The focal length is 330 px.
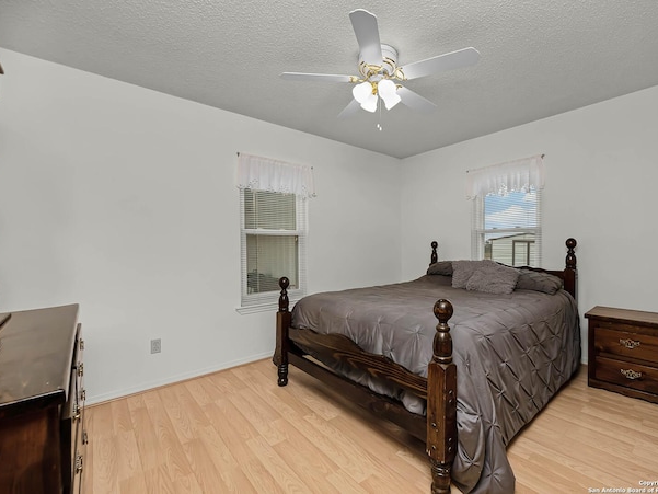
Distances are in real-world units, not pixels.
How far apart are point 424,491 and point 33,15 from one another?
3.27 metres

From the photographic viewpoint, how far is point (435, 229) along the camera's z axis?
430cm

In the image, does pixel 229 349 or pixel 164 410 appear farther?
pixel 229 349

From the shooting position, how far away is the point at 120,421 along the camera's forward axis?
2.25m

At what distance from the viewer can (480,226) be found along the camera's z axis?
12.6ft

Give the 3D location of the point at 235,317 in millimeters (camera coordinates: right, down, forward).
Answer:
(-903, 683, 3211)

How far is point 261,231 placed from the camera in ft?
11.2

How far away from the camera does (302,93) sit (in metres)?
2.75

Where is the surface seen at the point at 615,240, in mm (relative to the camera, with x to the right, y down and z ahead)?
(2567, -59, 2851)

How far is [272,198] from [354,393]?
2.19 metres

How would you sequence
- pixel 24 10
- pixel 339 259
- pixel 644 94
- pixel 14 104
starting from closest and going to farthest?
pixel 24 10 → pixel 14 104 → pixel 644 94 → pixel 339 259

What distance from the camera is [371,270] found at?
4385 millimetres

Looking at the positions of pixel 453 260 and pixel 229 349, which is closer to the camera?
pixel 229 349

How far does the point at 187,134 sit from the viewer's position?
2917 mm

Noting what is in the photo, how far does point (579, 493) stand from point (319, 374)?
1.53 m

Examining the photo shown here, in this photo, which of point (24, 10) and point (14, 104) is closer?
point (24, 10)

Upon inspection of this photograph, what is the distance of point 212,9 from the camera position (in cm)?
178

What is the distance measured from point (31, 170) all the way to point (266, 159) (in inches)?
71.0

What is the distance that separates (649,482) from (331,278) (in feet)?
9.67

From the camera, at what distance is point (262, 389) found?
270cm

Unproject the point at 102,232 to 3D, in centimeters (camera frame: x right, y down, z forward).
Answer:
(-171, -11, 252)

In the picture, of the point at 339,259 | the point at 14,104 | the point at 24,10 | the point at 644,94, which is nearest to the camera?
the point at 24,10

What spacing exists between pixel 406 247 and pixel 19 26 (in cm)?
421
